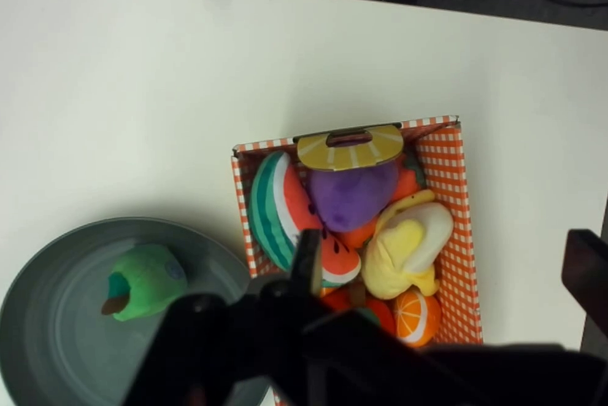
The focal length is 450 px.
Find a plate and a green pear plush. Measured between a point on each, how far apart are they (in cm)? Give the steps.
Plate: pixel (72, 351), depth ≈ 44.5 cm
Green pear plush: pixel (146, 281), depth ≈ 36.7 cm
Gap across the image ≈ 13.8 cm
Depth gap = 44.5 - 36.7 = 7.8 cm
Total distance = √(gap across the image² + depth gap²) = √(13.8² + 7.8²) = 15.9 cm
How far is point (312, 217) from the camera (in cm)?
34.0
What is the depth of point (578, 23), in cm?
123.9
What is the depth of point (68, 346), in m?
0.443
